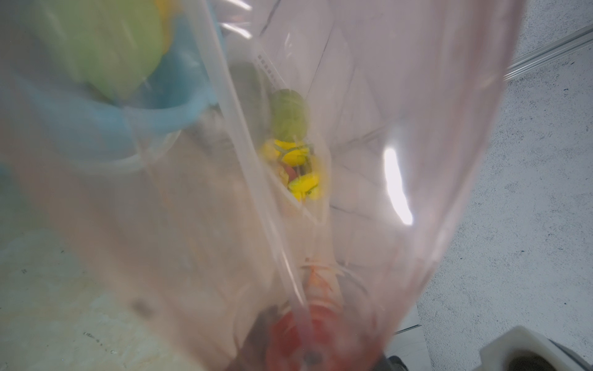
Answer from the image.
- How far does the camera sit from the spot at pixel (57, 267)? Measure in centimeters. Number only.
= 19.9
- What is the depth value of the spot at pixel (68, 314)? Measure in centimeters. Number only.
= 19.7
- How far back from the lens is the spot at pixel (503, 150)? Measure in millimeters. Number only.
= 573
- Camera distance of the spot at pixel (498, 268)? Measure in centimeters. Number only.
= 54.4
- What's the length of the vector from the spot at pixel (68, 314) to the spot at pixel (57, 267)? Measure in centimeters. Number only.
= 4.3
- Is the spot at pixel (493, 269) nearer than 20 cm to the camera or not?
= No.
